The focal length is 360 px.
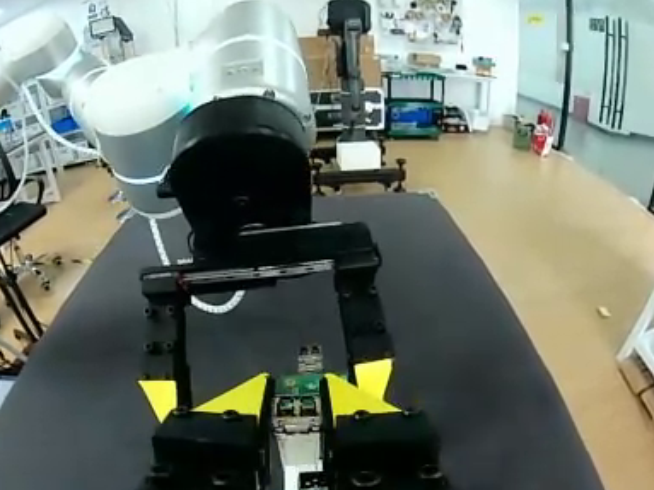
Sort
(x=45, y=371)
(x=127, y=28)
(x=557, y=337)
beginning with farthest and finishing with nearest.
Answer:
(x=127, y=28) → (x=557, y=337) → (x=45, y=371)

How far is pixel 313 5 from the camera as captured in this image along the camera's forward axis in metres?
3.08

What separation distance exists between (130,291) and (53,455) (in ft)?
0.96

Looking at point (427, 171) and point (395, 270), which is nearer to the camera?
point (395, 270)

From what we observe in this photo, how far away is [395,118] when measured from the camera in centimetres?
349.2

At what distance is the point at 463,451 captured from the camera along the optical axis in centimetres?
28.1

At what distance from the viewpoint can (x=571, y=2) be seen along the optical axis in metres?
2.56

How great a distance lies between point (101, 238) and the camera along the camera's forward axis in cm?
222.7

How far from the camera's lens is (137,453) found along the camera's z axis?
10.92 inches

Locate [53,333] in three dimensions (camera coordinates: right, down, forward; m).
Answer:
(-0.404, 0.133, 0.412)

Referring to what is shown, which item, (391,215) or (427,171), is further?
(427,171)

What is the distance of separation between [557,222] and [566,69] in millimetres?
2344

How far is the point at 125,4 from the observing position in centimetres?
279.7

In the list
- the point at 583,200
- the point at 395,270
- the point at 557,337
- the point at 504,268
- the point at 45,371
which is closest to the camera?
the point at 45,371

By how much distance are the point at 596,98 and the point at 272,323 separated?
4.15 m

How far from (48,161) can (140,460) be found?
406.4cm

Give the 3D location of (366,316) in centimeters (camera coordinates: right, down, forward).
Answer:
(2.0, 3.6, 18.0)

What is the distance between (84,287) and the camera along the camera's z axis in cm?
50.8

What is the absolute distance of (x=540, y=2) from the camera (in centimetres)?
296.1

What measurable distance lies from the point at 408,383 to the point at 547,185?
9.665ft

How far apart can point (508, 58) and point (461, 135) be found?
127.5 centimetres

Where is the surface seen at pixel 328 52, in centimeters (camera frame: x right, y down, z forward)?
(3.0, -170.4, 286.4)

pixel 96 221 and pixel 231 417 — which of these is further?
pixel 96 221
